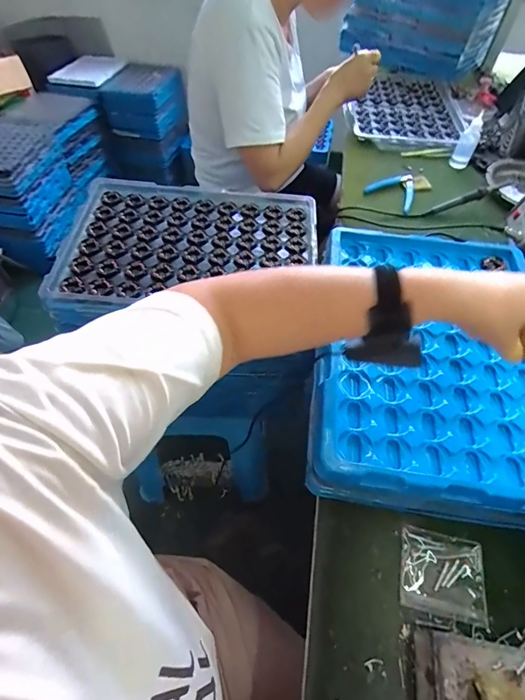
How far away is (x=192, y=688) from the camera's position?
238 millimetres

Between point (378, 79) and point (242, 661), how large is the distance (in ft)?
4.200

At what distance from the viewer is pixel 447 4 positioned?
100.3 centimetres

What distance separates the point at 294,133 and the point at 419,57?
25.25 inches

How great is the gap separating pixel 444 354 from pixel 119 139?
209.9cm

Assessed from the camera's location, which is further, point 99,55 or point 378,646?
point 99,55

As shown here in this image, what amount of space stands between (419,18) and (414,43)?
75 mm

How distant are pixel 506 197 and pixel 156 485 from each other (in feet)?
3.402

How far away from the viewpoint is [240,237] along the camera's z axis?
0.591 m

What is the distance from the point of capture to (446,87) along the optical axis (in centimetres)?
101.8

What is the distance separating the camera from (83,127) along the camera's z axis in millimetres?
1804

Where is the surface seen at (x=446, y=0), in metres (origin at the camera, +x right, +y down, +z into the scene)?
(0.467, -0.886, 0.997)

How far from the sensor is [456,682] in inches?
10.73

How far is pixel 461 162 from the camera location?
0.812 meters

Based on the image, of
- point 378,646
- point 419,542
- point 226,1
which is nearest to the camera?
point 378,646

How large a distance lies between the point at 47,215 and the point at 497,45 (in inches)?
65.64

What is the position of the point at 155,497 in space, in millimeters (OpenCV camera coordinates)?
(-313, 431, 1076)

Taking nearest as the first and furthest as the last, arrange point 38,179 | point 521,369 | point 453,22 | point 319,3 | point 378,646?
point 378,646, point 521,369, point 319,3, point 453,22, point 38,179

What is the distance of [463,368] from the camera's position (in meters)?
0.435

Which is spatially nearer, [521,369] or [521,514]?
[521,514]

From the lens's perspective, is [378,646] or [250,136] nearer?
[378,646]

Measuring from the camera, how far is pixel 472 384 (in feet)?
1.390

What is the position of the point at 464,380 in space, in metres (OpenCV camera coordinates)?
(0.229, 0.036, 0.426)
